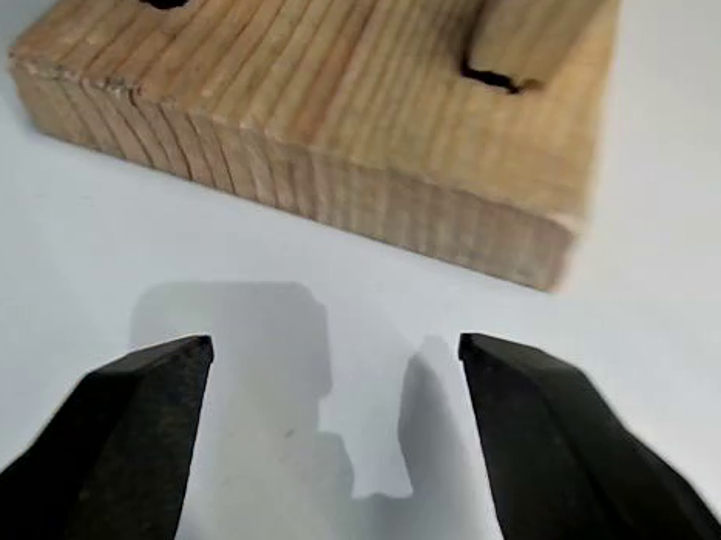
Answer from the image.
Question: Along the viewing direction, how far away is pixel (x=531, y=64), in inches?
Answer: about 5 inches

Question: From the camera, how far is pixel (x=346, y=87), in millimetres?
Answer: about 130 millimetres

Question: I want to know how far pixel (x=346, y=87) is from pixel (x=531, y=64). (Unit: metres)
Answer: about 0.05 metres

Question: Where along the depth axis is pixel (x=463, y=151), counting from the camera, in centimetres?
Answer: about 12 centimetres

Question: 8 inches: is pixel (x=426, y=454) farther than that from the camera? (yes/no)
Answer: no

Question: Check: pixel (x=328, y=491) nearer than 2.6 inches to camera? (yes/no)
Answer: no

